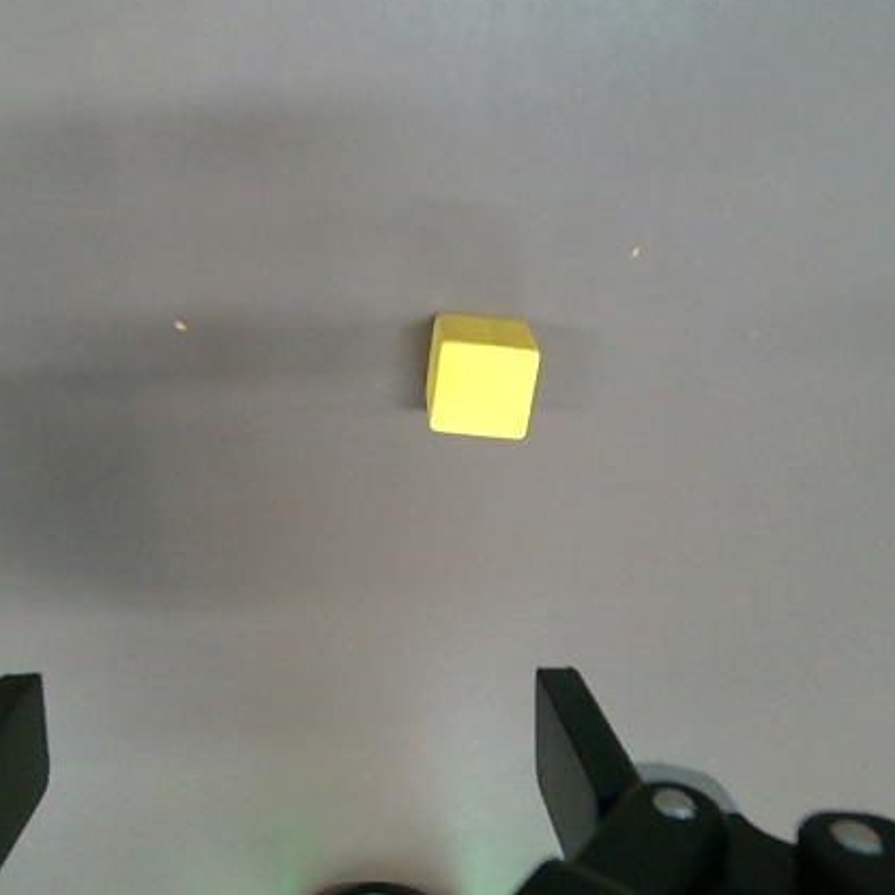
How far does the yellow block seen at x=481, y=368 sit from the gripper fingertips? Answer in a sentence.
The yellow block seen at x=481, y=368 lies roughly 27.5 centimetres from the fingertips.
